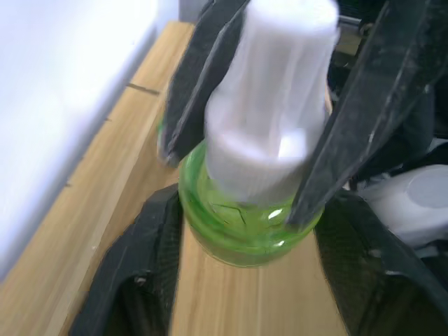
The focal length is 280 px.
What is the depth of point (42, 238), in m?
0.229
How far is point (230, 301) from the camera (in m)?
0.212
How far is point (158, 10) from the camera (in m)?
0.442
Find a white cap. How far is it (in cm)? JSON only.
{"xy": [264, 111], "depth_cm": 5.2}
